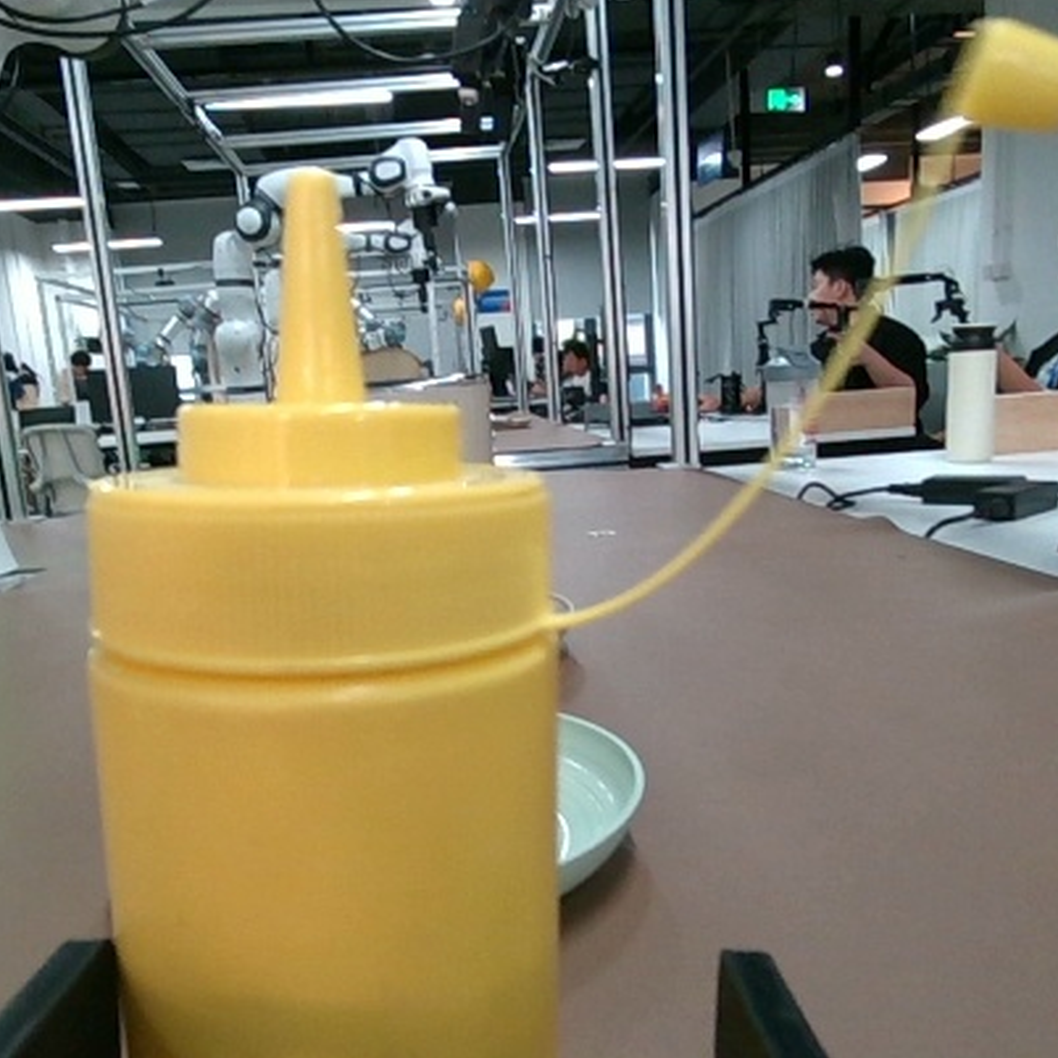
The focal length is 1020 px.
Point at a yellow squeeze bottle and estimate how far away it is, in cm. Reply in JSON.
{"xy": [327, 664], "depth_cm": 11.5}
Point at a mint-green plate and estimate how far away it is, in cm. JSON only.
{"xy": [604, 780], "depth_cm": 40.7}
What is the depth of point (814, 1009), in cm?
28.0
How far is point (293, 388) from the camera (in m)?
0.128
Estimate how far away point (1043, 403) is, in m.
1.712
